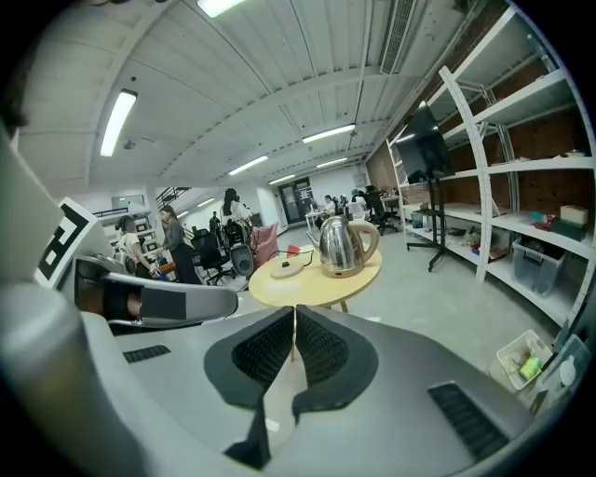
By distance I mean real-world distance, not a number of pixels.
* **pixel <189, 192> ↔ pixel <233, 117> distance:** 4.3m.
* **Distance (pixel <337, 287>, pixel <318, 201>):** 5.1m.
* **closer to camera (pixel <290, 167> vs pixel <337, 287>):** Pixel <337, 287>.
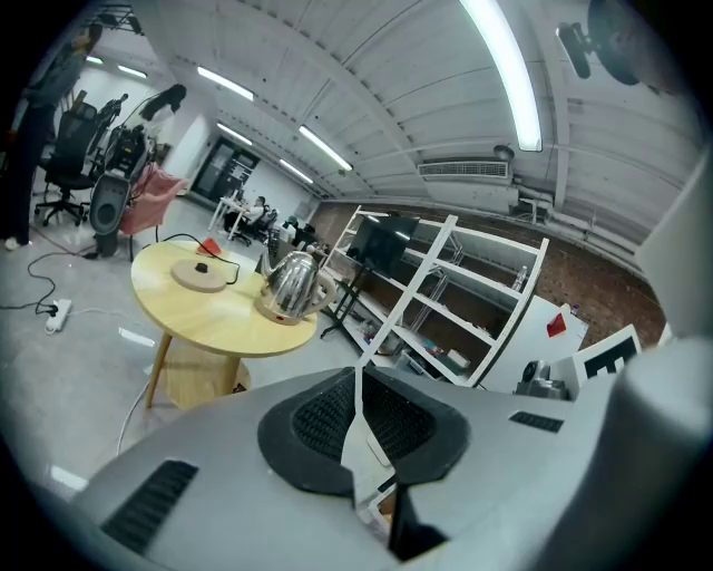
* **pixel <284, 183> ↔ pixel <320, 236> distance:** 2.2m.
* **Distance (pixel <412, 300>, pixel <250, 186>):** 5.7m.
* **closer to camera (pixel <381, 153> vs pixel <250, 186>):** Pixel <381, 153>.
